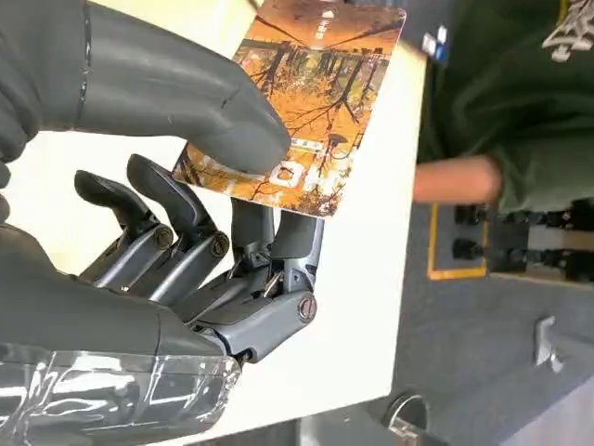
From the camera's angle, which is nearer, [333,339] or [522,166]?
[333,339]

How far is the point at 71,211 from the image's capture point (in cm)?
24.7

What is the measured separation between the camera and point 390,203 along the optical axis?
1.535 feet

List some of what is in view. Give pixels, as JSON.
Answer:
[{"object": "card", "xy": [303, 102]}]

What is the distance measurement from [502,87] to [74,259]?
0.63 meters

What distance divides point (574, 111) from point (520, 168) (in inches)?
3.98

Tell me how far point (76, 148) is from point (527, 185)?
0.57 metres

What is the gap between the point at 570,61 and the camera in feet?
1.84

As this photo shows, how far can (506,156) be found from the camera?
597 millimetres

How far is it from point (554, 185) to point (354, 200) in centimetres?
33.6

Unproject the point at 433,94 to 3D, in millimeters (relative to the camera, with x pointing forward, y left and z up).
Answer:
(698, -234, 220)

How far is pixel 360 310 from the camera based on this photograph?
436mm

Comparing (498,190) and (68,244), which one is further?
(498,190)

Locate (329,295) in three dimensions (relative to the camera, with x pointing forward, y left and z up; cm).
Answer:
(40.3, -3.3, -7.2)

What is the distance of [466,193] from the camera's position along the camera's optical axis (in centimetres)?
63.0

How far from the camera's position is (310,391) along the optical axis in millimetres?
388

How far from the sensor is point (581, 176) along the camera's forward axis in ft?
1.83
